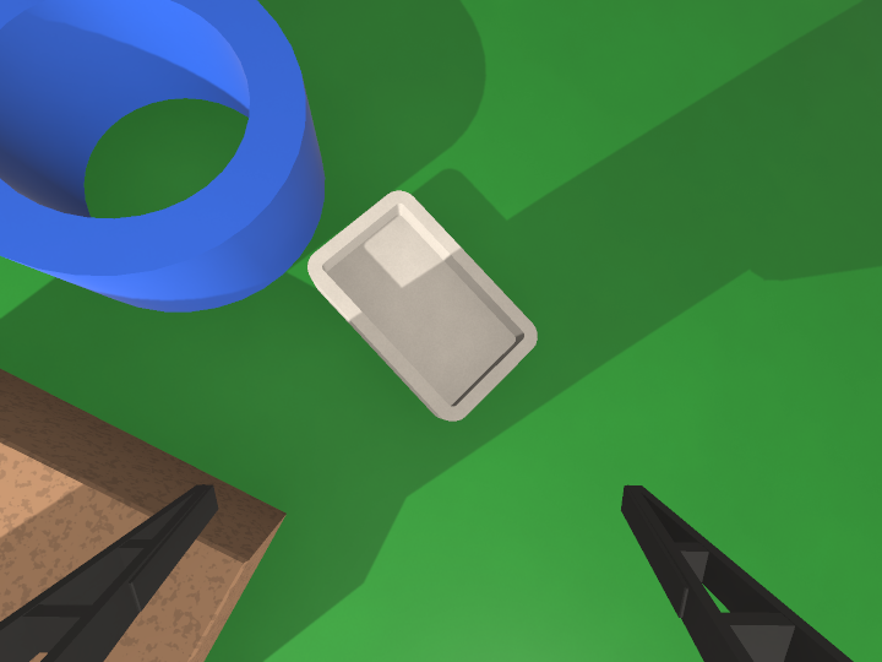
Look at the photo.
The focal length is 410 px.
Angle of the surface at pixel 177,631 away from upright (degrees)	90°
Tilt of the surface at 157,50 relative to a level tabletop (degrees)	90°
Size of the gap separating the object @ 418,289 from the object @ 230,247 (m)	0.009m
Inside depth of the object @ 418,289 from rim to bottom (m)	0.011m
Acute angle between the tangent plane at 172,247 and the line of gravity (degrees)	90°
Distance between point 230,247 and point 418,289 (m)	0.072m
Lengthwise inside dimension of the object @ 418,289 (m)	0.073m
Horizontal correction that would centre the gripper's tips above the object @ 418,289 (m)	0.062m
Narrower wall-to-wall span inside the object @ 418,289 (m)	0.041m
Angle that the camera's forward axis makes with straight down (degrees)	13°
